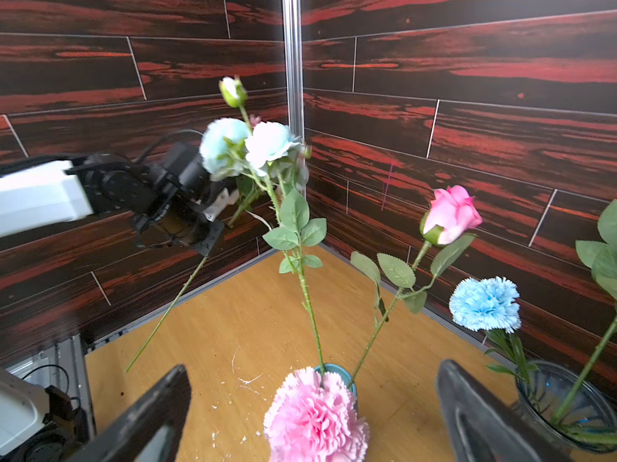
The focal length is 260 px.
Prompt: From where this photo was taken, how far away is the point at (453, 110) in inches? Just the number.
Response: 19.9

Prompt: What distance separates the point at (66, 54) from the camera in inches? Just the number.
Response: 19.0

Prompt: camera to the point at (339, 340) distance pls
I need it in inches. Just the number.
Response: 25.3

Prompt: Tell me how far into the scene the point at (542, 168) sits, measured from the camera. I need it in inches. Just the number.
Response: 17.2

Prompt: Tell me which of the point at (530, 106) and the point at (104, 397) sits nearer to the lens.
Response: point at (530, 106)

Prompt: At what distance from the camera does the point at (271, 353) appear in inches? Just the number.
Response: 24.4

